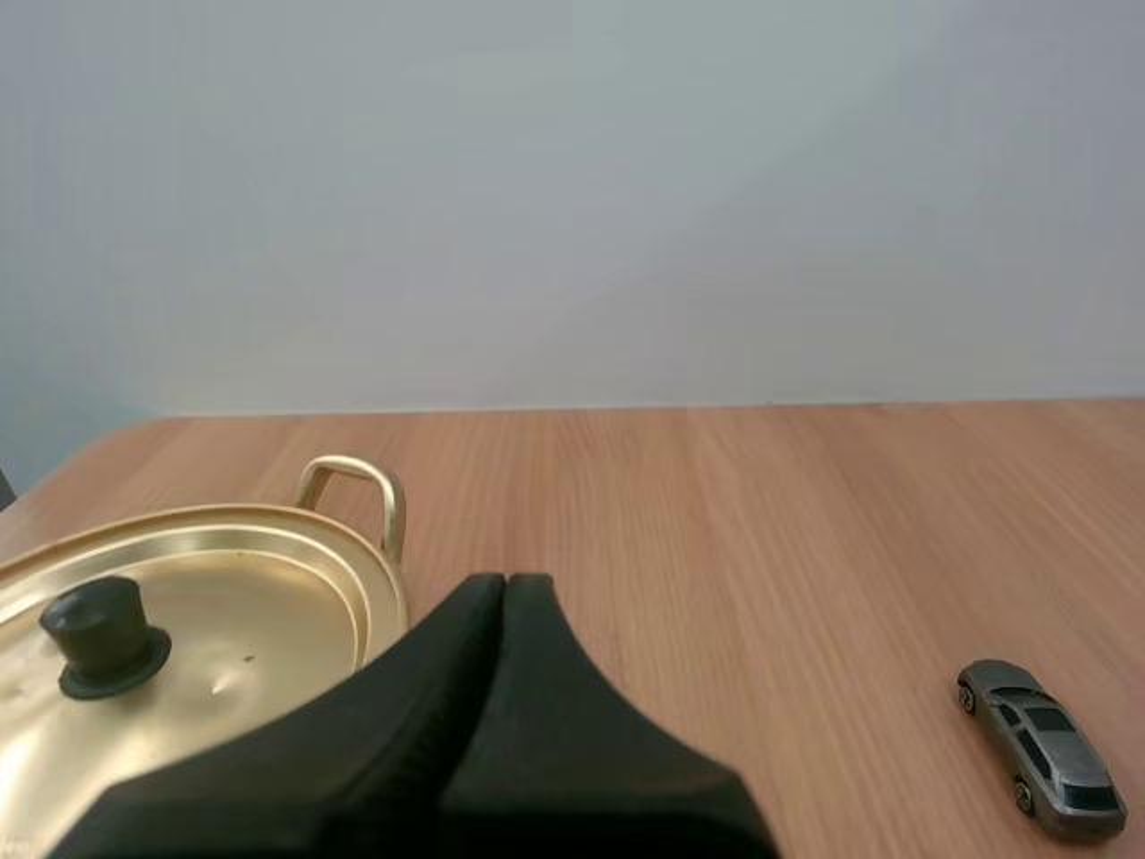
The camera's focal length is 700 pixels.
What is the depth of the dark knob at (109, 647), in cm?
19.8
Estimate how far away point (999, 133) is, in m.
0.415
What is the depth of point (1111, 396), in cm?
49.2
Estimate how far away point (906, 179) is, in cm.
43.0
